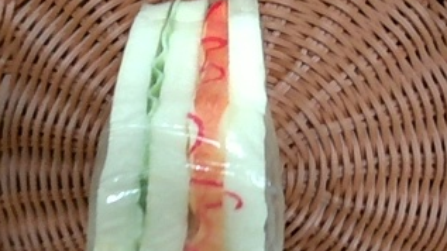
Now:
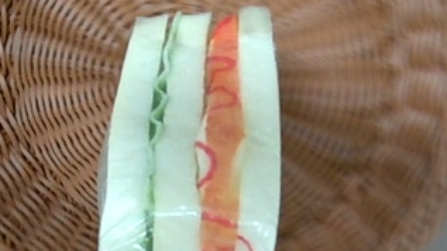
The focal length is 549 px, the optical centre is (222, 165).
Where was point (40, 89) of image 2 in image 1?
[25, 162]
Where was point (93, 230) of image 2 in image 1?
out of view
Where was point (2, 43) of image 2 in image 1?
out of view
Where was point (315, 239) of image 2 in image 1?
out of view
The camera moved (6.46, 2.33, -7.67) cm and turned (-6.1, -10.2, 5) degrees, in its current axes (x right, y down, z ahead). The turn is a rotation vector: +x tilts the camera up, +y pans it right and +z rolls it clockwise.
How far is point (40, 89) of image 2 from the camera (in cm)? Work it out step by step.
In image 1: (25, 162)
Lens distortion: small
Without the rotation = (25, 162) rotated by (6.1, 10.2, -5) degrees = (127, 117)
Shift in x = 127 − 40 = 87 px
Pixels from centre = 127 − 222 = -95 px
Depth = (focal length × move right − pixels from centre × move ahead) / shift = (549 × 6.46 − (-95) × (-7.67)) / 87 = (3546.54 − 728.65) / 87 = 2817.89 / 87 = 32.4 cm
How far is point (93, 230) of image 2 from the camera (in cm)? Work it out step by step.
In image 1: out of view, so can't triangulate
Depth by eye ≈ 33.8 cm
